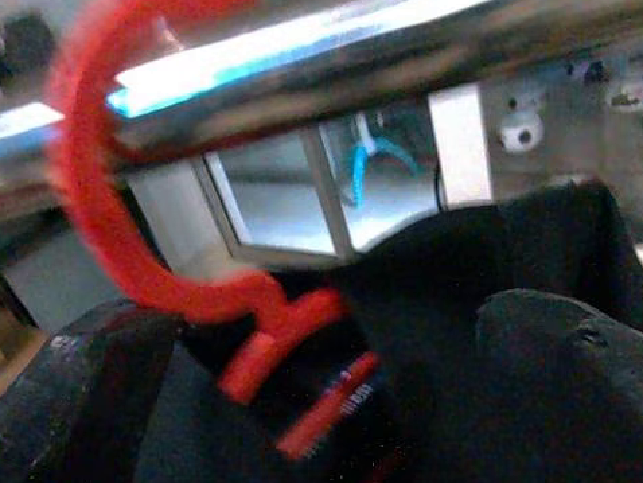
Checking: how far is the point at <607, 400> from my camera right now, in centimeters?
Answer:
Roughly 7.2 centimeters.
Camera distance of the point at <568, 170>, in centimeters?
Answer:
Roughly 65.6 centimeters.
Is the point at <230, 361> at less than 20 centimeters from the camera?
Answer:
Yes.
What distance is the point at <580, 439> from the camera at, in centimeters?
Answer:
Roughly 7.6 centimeters.
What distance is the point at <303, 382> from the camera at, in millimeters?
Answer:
Roughly 149 millimeters.
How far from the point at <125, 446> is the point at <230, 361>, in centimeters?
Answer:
Roughly 6.6 centimeters.
